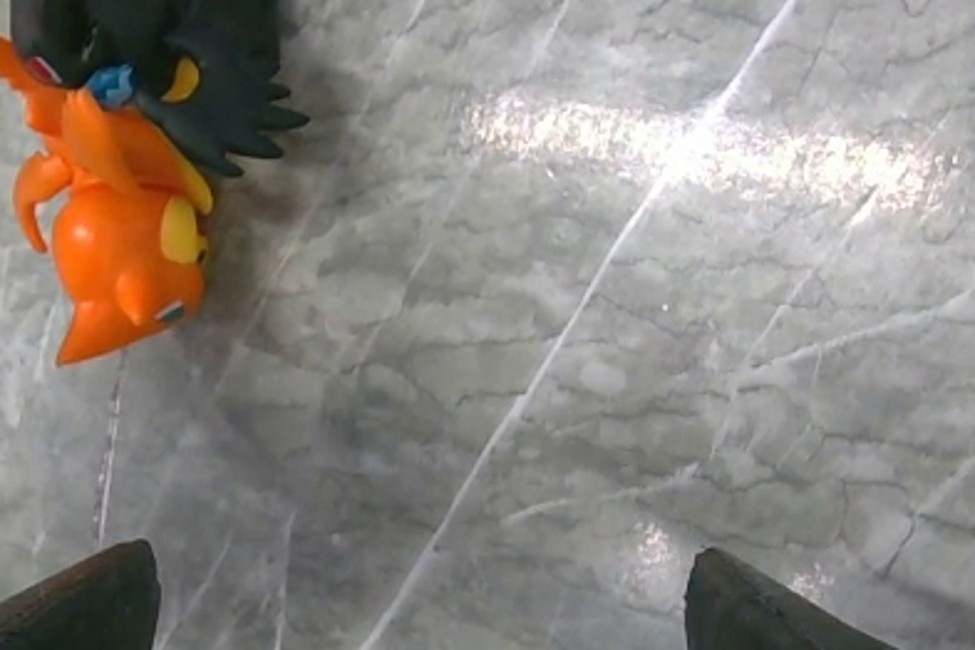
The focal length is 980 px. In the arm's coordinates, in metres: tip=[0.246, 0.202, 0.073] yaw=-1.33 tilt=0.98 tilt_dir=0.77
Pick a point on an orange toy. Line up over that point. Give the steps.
Orange toy: pixel (127, 224)
Going straight down, the gripper lands at: (611, 520)
Offset right in the image ≈ -0.111 m
Offset up in the image ≈ 0.065 m
Image right, in the arm's axes = (cos(yaw), sin(yaw)) = (cos(-1.33), sin(-1.33)) = (0.238, -0.971)
Image up, in the arm's axes = (-sin(yaw), cos(yaw)) = (0.971, 0.238)
Move = offset right × image right + offset up × image up = -0.111 × (0.238, -0.971) + 0.065 × (0.971, 0.238) = (0.037, 0.123) m
New position = tip + move = (0.246, 0.202) + (0.037, 0.123) = (0.283, 0.325) m
Length of the move = √(0.037² + 0.123²) = 0.128 m
Lined up already (within 0.02 m)? 0.128 ≥ 0.02, so no
